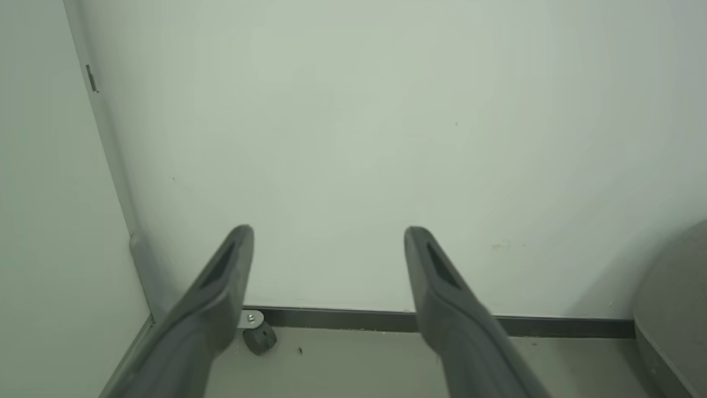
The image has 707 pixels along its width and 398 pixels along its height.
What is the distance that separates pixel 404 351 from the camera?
2.289 feet

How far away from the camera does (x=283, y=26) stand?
0.511 m

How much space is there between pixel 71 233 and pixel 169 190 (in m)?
0.169

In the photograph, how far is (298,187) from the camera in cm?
61.1

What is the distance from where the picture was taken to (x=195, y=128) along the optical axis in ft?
1.863

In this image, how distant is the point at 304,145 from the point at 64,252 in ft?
1.179

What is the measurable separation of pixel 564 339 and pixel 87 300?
2.736 feet

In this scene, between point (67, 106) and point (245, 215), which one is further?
point (245, 215)

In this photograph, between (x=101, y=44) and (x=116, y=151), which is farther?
(x=116, y=151)

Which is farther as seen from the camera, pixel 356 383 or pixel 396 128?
pixel 356 383

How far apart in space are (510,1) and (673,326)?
529mm

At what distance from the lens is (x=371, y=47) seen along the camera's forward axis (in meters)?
0.524

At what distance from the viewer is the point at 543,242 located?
0.655 metres

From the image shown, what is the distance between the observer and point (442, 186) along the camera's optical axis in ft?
2.007

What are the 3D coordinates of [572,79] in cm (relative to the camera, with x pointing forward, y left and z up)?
(54.1, -29.8, 16.3)

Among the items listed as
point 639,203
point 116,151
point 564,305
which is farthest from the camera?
point 564,305

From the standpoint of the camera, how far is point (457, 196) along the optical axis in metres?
0.619

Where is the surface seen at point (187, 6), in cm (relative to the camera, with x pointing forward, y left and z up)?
(49.8, 22.0, 25.5)

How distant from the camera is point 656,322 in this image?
60.2 cm

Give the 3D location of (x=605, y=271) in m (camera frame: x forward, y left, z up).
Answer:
(0.679, -0.445, -0.129)

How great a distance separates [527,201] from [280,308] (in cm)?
48.0

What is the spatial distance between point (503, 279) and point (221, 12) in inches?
24.49

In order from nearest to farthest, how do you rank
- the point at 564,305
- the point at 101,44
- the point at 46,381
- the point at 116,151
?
1. the point at 46,381
2. the point at 101,44
3. the point at 116,151
4. the point at 564,305
